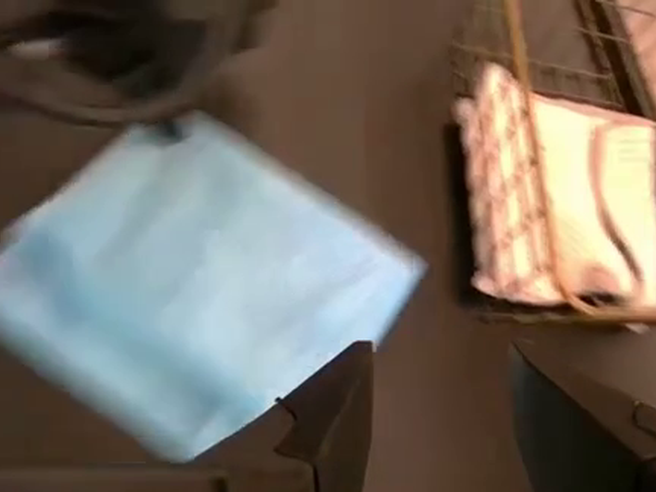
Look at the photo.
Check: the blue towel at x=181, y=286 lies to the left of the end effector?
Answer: yes
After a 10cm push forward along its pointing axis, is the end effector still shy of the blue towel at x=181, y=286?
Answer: yes
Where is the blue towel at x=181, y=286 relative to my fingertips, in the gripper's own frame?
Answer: left 12.6cm, down 4.5cm, forward 15.6cm
